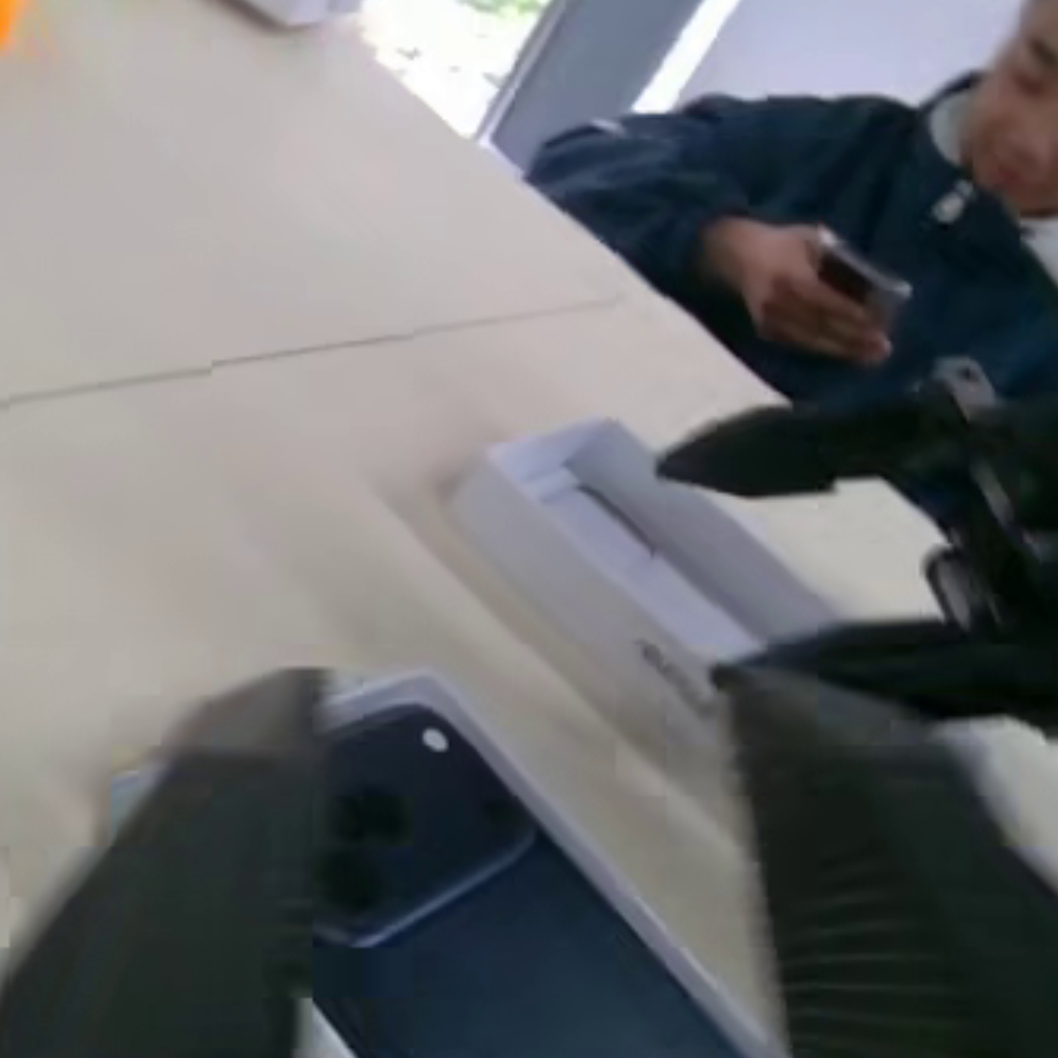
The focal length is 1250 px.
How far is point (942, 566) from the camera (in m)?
0.344
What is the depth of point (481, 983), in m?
0.242
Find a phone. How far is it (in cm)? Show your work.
Position in the image: (851, 276)
Edge pixels: (822, 256), (901, 309)
Size in the image = sqrt((901 - 822)^2 + (309 - 256)^2) = 95 px
True size: about 6.4 cm
Distance = focal length * true size / size in the image = 1250 * 6.4 / 95 = 84.2 cm
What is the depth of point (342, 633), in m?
0.326
